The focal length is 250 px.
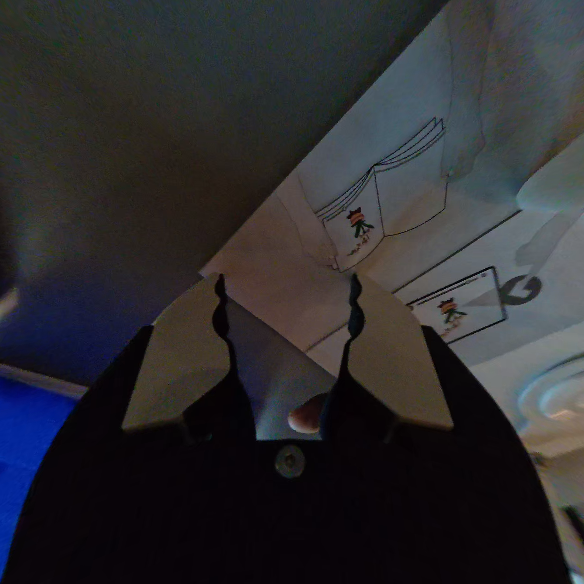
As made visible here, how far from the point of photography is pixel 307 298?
151mm

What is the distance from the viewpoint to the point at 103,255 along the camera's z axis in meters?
0.142

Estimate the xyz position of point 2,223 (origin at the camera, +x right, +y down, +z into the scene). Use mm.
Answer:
(-159, -38, 135)

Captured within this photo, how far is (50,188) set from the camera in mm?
123

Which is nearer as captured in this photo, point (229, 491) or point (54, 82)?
point (229, 491)

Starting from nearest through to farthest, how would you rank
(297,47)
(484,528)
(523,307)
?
(484,528)
(297,47)
(523,307)

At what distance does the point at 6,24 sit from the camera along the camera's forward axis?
9.1 centimetres

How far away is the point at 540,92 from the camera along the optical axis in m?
0.092

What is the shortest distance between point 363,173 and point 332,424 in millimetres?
109

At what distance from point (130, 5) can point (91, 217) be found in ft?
0.297

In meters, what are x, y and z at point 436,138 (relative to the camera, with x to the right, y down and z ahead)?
(0.060, -0.064, 0.102)

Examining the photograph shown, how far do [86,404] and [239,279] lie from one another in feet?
0.305

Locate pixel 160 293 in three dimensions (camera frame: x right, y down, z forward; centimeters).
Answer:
(-8.3, 0.1, 15.5)

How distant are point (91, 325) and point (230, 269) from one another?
4.59 inches

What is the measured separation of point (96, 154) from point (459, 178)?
0.544ft

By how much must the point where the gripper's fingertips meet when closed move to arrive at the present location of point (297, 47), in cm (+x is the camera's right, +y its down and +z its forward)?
(0.3, -7.9, -5.3)

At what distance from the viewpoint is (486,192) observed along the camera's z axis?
0.112 metres

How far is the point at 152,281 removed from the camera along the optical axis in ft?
0.493

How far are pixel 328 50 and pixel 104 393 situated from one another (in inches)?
5.28

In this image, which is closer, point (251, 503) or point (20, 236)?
point (251, 503)

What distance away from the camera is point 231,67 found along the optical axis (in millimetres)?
94

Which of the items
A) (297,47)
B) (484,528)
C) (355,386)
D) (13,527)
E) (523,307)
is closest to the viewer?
(484,528)

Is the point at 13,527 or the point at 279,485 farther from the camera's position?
the point at 13,527

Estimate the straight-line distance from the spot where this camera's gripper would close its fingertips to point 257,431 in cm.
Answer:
17.9

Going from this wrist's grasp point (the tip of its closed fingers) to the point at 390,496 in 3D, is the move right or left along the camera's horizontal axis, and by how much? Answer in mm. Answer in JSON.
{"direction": "right", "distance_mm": 19}

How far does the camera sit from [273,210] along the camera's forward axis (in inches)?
4.82

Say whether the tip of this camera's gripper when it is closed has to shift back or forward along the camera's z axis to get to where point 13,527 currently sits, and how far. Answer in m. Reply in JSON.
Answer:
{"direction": "forward", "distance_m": 0.020}
